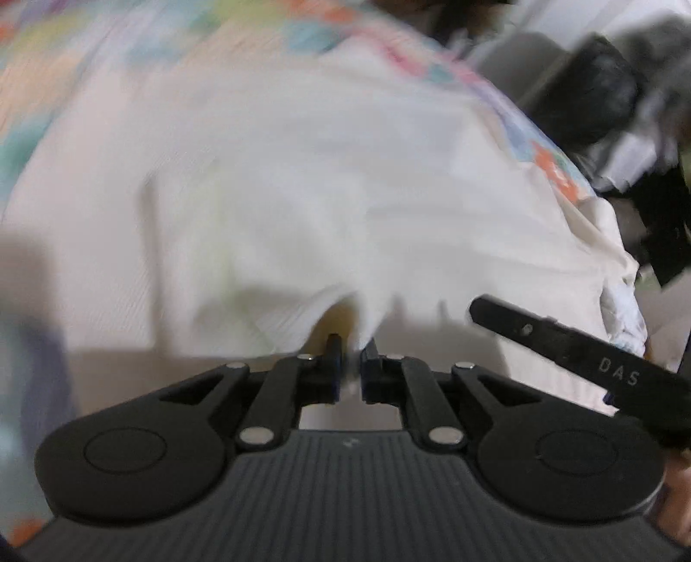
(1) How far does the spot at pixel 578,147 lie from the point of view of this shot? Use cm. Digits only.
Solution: 91.4
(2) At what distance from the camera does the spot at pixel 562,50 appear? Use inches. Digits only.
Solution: 34.9
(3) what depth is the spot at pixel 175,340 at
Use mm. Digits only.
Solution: 131
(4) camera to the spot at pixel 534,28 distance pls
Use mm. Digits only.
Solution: 865
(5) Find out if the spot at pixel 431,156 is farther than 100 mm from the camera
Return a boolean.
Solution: True
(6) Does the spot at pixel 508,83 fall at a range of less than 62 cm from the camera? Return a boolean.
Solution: False
